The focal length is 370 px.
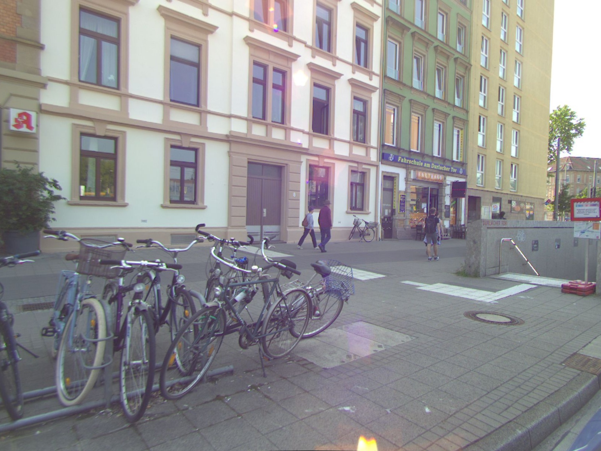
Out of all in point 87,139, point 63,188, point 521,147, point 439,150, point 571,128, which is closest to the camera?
point 63,188

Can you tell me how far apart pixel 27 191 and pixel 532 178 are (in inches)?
1383

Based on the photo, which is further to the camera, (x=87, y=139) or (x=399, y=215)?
(x=399, y=215)

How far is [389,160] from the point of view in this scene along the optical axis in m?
19.4

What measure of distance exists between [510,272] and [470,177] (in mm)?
17785

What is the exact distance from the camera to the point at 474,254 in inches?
344

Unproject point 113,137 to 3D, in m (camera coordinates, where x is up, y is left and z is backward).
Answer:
(2.58, 5.70, -11.60)

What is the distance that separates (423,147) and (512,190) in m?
12.5

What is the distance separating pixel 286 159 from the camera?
15271 millimetres

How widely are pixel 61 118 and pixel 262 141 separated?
21.0ft

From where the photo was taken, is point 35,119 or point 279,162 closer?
point 35,119

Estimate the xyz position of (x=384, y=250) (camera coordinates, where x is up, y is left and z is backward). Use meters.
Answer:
(-0.92, -3.22, -14.14)

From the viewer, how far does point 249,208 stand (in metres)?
14.7

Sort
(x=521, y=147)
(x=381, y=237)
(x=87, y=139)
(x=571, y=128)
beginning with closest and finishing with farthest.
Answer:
(x=87, y=139) < (x=381, y=237) < (x=521, y=147) < (x=571, y=128)

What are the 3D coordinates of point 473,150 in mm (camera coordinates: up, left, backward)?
(4894, -11781, -24927)

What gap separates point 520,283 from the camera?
24.8ft

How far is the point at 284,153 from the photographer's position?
15.2m

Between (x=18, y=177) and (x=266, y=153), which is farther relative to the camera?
(x=266, y=153)

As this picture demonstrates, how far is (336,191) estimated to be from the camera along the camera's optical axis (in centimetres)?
1738

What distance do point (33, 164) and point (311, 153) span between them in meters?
9.82

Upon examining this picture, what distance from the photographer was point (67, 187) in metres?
10.8

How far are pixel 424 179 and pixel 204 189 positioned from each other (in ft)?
46.3

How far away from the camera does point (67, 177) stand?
10795 mm
